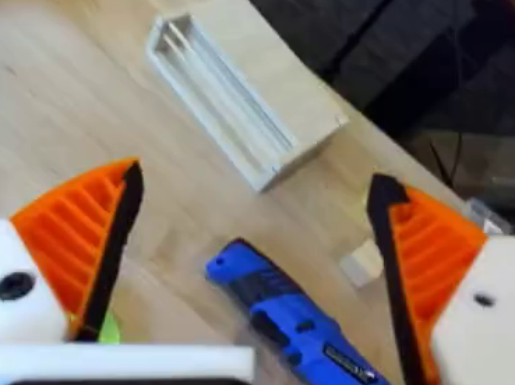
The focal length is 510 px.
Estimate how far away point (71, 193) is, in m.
0.18
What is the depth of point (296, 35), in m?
2.03
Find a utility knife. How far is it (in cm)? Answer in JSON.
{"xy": [302, 327], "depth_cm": 39.8}
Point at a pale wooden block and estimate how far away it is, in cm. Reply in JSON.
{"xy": [239, 85], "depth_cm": 49.5}
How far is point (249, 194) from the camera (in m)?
0.49
